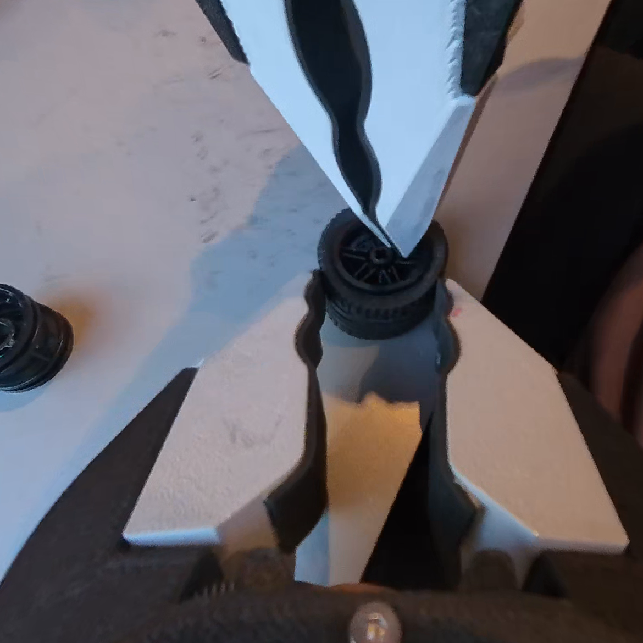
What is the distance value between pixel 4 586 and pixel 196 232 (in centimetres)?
13.3

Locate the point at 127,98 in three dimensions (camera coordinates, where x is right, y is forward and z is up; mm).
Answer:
(-82, 210, 98)

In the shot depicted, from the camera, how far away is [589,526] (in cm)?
5.9

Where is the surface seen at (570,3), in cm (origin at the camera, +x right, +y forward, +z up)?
(12.1, 19.9, 15.3)

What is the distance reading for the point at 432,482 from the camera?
3.03 inches

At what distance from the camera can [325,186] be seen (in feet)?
0.583

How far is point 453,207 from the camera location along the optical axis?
0.166 meters

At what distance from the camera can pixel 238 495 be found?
71mm

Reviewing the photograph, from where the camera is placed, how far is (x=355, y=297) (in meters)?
0.131

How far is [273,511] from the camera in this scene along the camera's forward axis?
0.226ft

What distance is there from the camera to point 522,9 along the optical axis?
0.657ft

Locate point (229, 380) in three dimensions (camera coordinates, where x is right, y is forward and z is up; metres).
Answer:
(-0.017, 0.094, -0.012)

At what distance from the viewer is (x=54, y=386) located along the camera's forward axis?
16.2 centimetres
